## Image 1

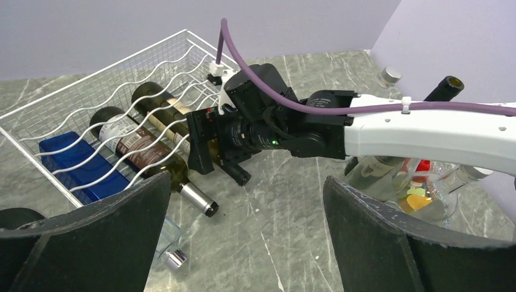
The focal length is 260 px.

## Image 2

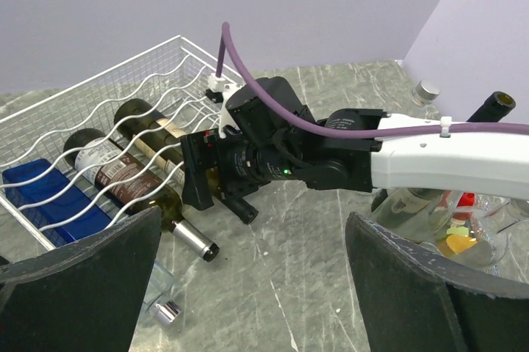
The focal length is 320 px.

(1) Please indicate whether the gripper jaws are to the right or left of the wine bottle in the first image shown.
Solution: right
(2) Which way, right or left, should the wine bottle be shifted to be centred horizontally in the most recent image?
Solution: right
